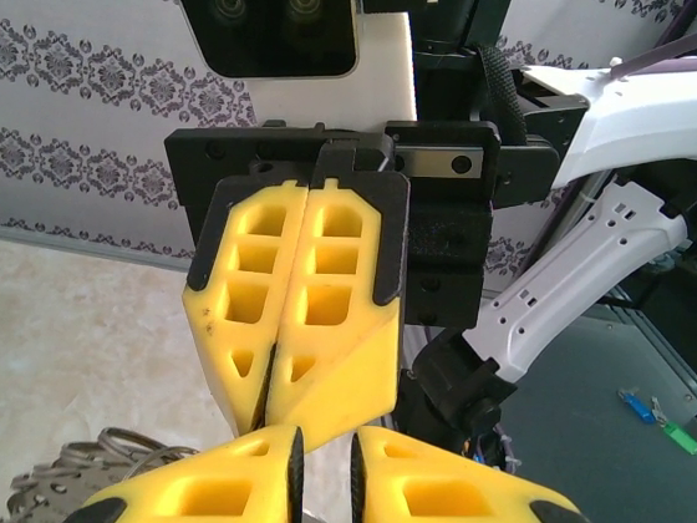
Q1. Distance from camera to the surface at (127, 491): does it exceed 9.4 cm?
A1. no

Q2. Which one is less deep in the scene, the surface at (263, 417) or the surface at (431, 406)? Reply in plain English.
A2. The surface at (263, 417).

Q3. The surface at (459, 40) vs the surface at (153, 272), which is nearer the lens? Reply in plain English.
A3. The surface at (459, 40) is nearer the lens.

